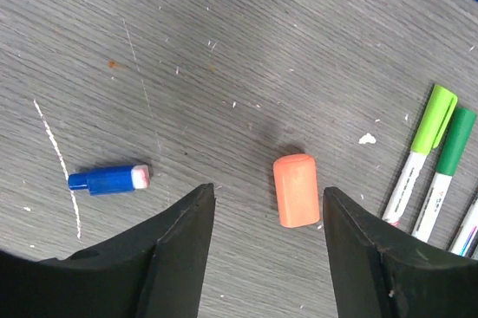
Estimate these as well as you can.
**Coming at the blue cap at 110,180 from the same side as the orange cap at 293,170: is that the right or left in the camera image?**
Right.

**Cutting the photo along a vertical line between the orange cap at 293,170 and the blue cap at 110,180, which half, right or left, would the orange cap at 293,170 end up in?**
Right.

